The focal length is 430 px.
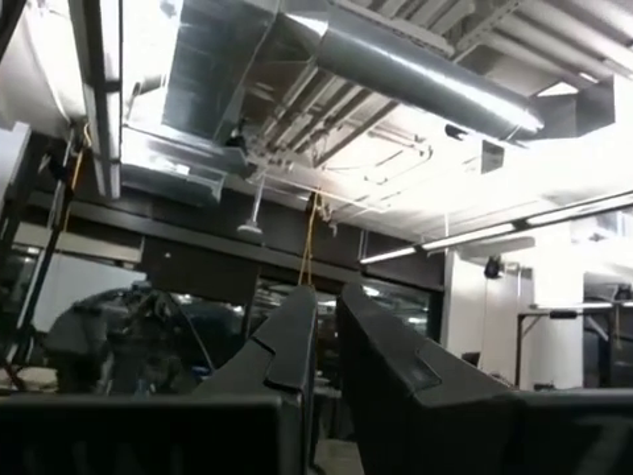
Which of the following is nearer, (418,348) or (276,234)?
(418,348)

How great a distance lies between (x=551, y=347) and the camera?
389.1 cm

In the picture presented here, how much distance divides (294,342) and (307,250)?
5.016 m

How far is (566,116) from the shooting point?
266.2 cm

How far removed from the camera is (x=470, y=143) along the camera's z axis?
351.1cm

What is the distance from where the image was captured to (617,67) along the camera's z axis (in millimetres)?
2458

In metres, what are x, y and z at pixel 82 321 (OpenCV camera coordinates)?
(-0.273, 0.098, 0.485)

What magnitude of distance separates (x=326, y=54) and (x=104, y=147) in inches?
76.46

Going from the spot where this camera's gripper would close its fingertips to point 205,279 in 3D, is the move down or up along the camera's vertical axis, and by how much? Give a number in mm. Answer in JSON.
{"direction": "down", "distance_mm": 441}

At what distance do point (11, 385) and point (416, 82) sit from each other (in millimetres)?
2272

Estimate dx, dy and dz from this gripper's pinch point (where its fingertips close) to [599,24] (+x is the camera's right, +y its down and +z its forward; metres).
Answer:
(1.430, -1.100, 2.117)

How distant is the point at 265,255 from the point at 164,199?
130.0 centimetres

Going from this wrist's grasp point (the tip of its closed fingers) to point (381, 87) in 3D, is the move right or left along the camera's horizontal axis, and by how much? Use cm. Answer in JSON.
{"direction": "right", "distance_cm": 33.5}

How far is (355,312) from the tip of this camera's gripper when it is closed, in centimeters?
2.1

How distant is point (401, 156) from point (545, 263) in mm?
2224

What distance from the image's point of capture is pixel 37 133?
3.886m

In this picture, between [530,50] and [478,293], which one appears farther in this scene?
[478,293]

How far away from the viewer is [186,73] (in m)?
2.609

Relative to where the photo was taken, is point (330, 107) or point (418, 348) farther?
point (330, 107)

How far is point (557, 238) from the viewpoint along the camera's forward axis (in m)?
4.578

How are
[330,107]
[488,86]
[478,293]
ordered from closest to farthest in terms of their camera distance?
[488,86] < [330,107] < [478,293]

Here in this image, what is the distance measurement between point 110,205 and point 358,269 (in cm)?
291.8

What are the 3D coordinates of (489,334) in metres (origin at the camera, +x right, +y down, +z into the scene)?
(1.888, 1.058, 4.786)

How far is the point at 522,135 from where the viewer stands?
8.770 ft

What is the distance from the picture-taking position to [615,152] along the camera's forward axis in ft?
9.784

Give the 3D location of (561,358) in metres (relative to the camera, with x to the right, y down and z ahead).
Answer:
(2.126, 1.051, 3.835)

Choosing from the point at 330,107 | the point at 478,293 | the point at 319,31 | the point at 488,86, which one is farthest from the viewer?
the point at 478,293
